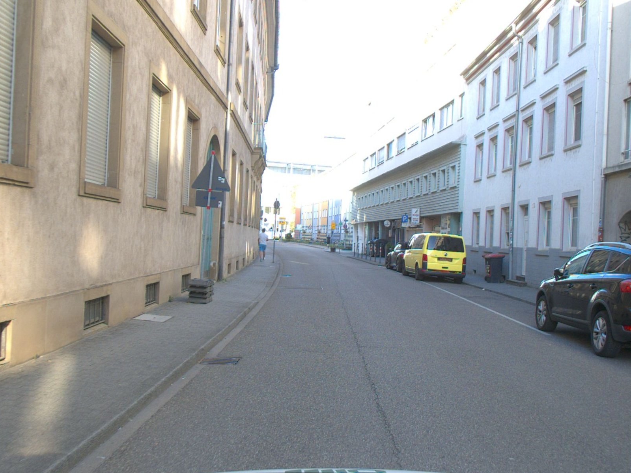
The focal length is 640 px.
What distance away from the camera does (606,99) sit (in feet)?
57.5

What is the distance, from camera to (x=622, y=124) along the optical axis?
16662mm

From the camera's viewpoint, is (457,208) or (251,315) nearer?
(251,315)

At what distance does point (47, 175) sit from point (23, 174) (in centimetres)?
66

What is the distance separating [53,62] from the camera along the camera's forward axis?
23.0 feet

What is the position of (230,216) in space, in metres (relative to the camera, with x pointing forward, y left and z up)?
(20.36, 2.71, 0.62)

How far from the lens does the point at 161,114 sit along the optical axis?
12295mm

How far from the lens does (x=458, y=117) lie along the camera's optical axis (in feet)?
114

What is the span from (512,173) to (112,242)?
65.3 ft

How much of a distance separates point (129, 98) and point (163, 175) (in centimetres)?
272

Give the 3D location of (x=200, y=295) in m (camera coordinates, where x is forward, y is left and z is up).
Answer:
(13.18, 2.38, -1.17)

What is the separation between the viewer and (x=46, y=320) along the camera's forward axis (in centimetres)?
711

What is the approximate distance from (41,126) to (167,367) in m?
2.83

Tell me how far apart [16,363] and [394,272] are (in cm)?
2378

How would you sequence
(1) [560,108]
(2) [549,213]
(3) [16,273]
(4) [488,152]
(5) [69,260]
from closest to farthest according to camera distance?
(3) [16,273]
(5) [69,260]
(1) [560,108]
(2) [549,213]
(4) [488,152]

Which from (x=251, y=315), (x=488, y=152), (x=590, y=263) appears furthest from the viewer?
(x=488, y=152)

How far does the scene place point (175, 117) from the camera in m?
12.7

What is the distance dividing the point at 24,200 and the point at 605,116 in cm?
1573

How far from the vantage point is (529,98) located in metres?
24.3

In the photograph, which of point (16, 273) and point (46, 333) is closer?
point (16, 273)

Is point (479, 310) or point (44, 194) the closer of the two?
point (44, 194)

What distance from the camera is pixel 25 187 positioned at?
652 centimetres

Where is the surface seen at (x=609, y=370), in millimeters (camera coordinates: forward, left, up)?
(8445, -3853, -1679)
